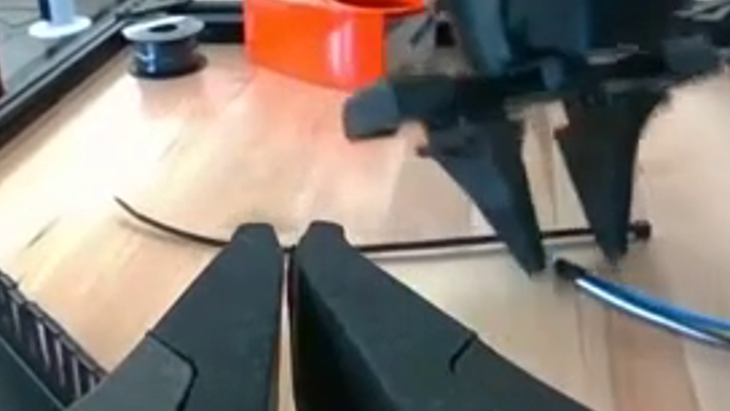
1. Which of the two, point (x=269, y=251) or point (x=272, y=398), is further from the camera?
point (x=269, y=251)
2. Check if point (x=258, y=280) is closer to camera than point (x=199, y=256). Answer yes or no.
yes
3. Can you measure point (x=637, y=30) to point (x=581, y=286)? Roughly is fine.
120 mm
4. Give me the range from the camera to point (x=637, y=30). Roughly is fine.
381 mm
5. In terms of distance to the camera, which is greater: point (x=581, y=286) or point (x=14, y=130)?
point (x=14, y=130)
